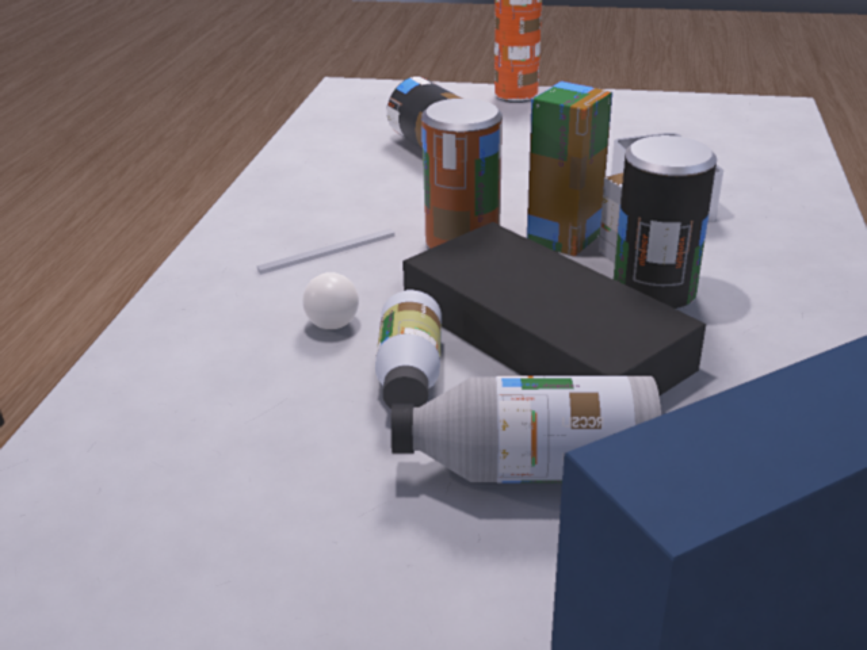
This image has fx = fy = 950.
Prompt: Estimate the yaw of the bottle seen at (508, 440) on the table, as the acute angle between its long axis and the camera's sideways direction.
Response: 1 deg

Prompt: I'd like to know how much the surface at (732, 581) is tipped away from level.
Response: 90 deg

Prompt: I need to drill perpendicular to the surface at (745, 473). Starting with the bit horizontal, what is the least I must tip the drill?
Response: 90 deg

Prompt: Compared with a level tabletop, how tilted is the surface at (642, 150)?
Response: 1 deg

